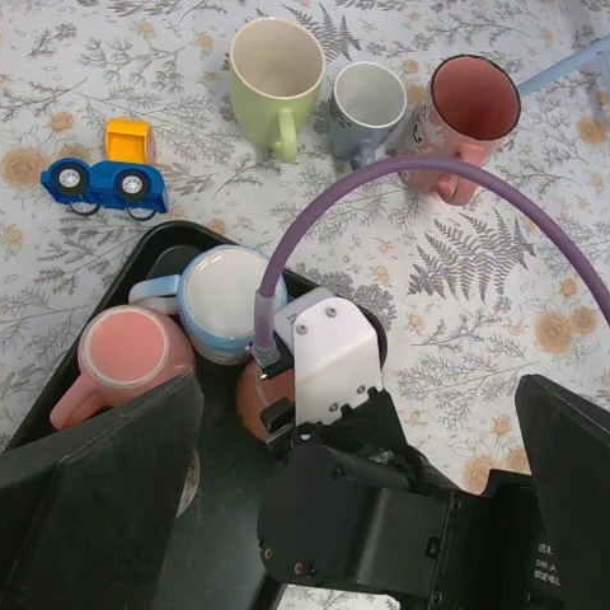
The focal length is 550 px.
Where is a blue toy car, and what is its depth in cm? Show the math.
Location: (118, 184)
Opposite edges: (42, 183), (164, 194)
Apparent span = sqrt((164 - 42)**2 + (194 - 183)**2) = 122 px
Actual span ~ 9.5 cm
Distance = focal length * actual span / apparent span = 550 * 9.5 / 122 = 42.8 cm
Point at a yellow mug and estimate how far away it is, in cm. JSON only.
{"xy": [275, 54], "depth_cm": 49.4}
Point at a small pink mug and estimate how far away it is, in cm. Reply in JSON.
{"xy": [440, 126], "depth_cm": 47.4}
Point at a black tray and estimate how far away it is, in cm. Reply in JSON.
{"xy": [211, 572], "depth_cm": 44.5}
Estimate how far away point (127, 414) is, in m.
0.108
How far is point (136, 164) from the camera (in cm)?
46.0
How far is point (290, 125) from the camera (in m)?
0.465
